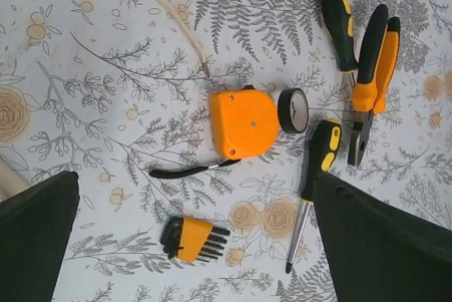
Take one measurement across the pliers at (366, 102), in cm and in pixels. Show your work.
Real size ≈ 15.4 cm
Opposite edges: (353, 165), (387, 13)
Size in pixels = √((387 − 353)² + (165 − 13)²) = 156 px
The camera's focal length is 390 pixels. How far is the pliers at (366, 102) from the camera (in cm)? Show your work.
Depth = focal length × real size / size in pixels = 390 × 15.4 / 156 = 38.5 cm
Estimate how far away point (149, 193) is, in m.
0.33
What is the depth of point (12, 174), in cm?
27.5
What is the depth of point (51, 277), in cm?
12.4
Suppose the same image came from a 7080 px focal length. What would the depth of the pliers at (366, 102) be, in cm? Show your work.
Depth = focal length × real size / size in pixels = 7080 × 15.4 / 156 = 698.9 cm
